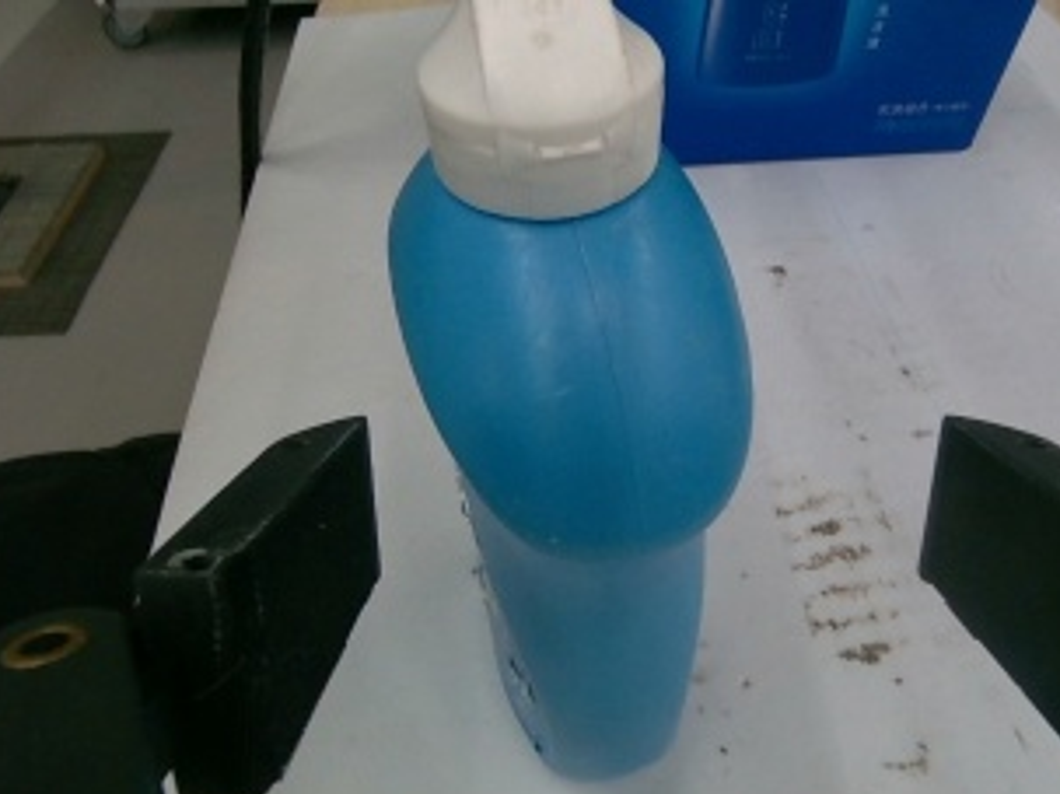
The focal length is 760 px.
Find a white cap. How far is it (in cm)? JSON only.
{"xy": [540, 68], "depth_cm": 9.2}
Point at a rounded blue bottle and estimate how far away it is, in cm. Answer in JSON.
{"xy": [568, 306], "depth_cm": 10.0}
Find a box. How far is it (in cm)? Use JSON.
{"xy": [799, 78], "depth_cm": 36.5}
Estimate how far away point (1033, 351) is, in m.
0.317
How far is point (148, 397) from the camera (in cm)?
115.7
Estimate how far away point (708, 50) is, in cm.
35.0
